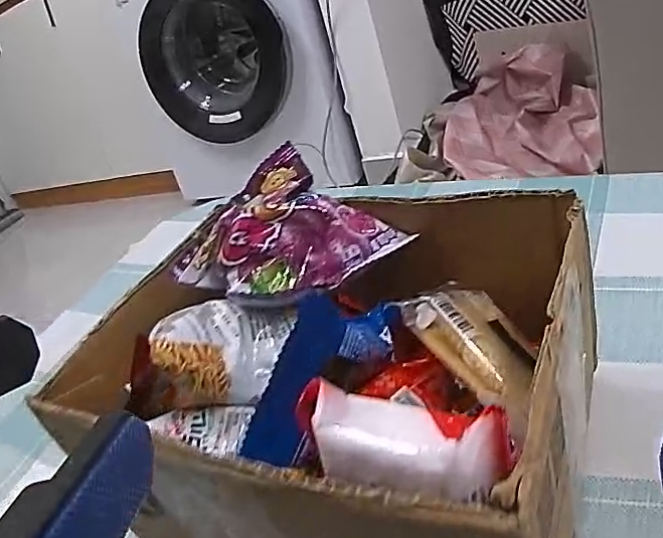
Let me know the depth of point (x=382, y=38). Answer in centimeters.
146.6 centimeters or so.
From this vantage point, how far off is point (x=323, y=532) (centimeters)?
16.3 centimeters.
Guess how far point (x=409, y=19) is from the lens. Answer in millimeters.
Point (x=409, y=19) sits about 1624 millimeters away.
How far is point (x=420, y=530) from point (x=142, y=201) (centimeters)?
That's roughly 219.0 centimeters.
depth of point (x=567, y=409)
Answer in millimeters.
Looks like 180 millimeters.
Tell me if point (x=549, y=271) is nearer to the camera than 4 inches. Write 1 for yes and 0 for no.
0
